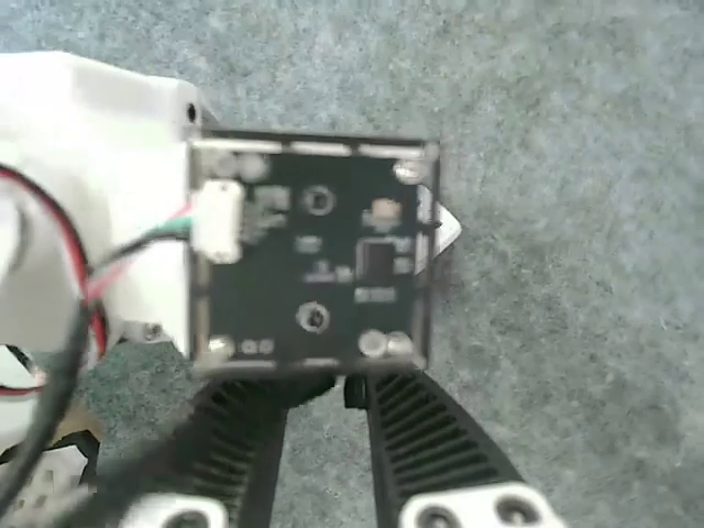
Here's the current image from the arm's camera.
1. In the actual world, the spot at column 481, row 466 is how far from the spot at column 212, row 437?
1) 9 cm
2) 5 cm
2
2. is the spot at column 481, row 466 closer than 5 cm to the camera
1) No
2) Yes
1
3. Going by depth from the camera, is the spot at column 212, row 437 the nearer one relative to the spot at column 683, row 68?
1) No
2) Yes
2
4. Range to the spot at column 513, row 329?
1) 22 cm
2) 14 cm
1
